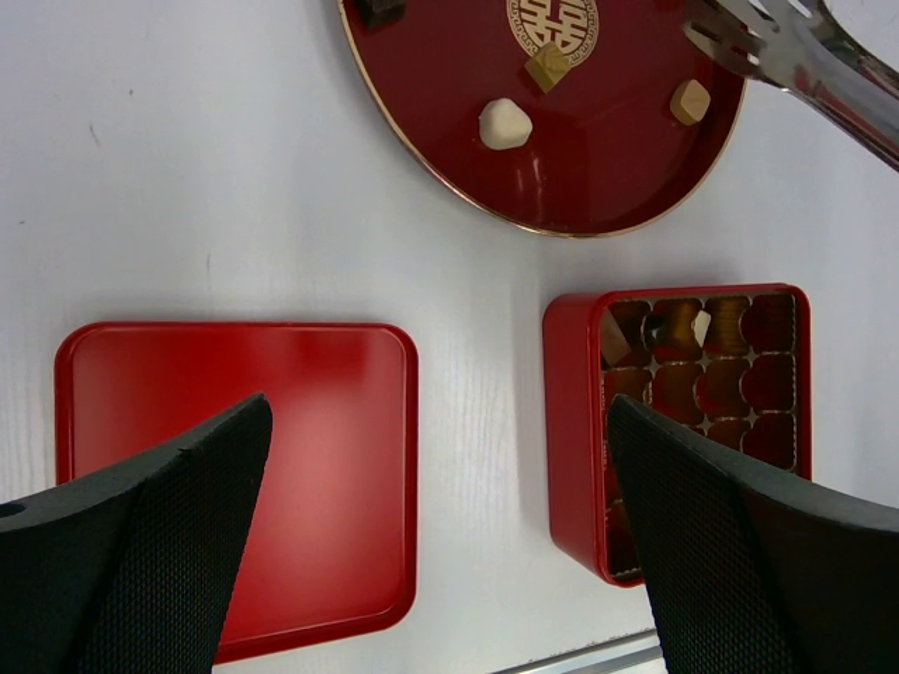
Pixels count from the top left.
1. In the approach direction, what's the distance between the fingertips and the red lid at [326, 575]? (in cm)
I'd say 2.0 centimeters.
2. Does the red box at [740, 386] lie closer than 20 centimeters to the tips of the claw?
no
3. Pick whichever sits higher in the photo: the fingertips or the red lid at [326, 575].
In the photo, the fingertips appear higher than the red lid at [326, 575].
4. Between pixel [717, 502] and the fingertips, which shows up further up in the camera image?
The fingertips are further up in the camera image.
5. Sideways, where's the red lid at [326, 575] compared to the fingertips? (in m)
My estimate is 0.070 meters left.
